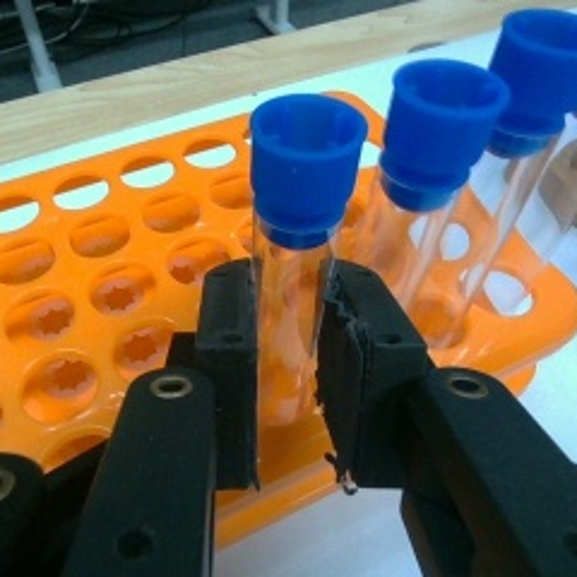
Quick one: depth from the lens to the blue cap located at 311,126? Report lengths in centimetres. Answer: 6.6 cm.
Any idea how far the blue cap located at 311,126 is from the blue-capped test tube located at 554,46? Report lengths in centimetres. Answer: 4.5 cm.
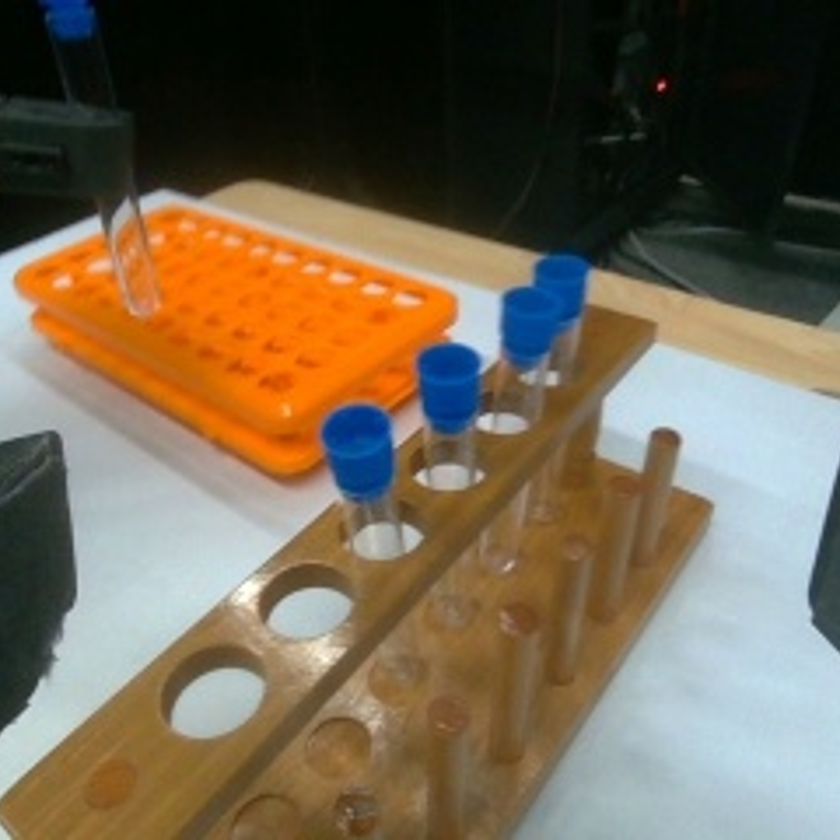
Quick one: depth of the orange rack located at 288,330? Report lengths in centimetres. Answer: 36.1 cm.
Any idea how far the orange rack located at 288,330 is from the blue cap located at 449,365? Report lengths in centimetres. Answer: 18.1 cm.
